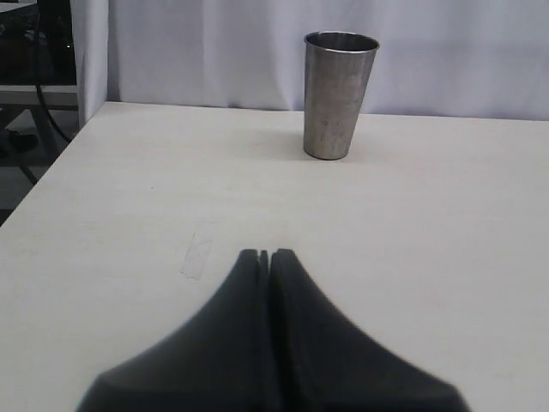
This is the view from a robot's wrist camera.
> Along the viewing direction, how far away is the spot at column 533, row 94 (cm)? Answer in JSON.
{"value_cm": 68.2}
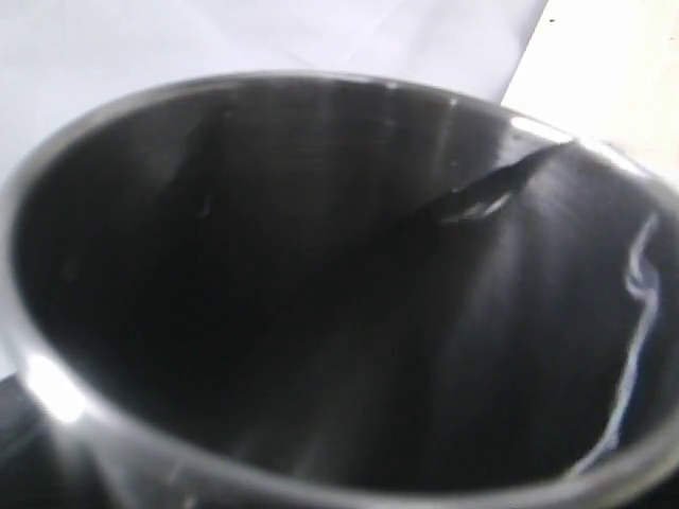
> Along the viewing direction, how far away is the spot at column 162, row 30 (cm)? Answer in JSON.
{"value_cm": 39.2}
